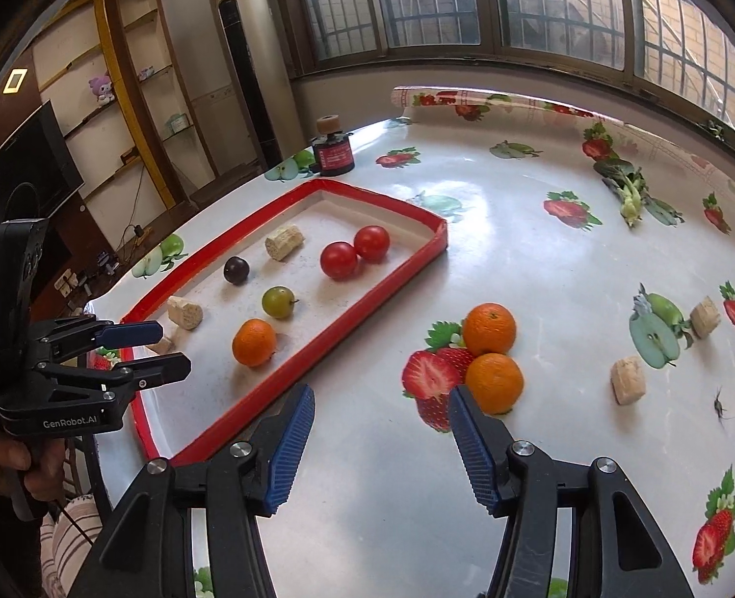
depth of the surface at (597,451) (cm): 12.5
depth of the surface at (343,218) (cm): 32.9
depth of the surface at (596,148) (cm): 36.9
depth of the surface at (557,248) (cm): 24.4
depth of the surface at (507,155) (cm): 40.3
